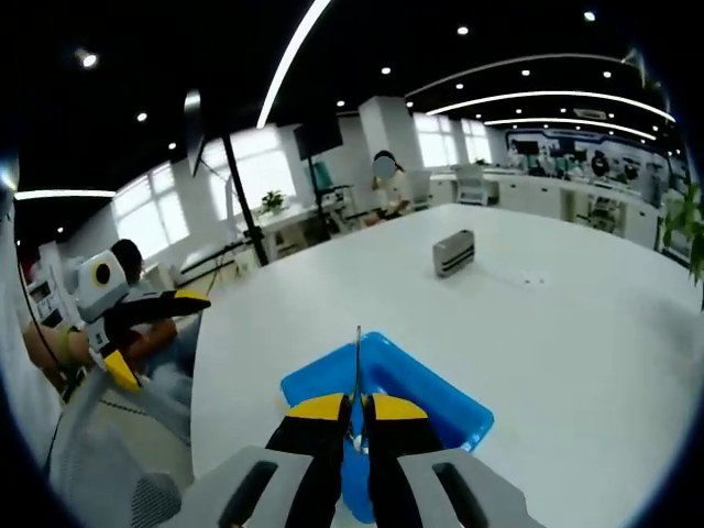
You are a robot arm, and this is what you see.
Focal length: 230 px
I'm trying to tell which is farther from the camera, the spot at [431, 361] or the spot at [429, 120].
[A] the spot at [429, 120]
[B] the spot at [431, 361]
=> [A]
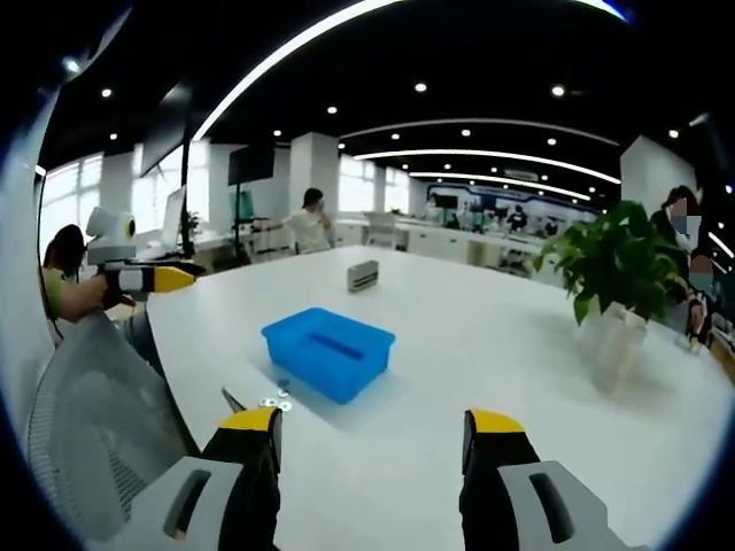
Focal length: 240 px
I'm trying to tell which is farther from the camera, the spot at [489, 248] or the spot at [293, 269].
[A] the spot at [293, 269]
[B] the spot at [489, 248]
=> [B]
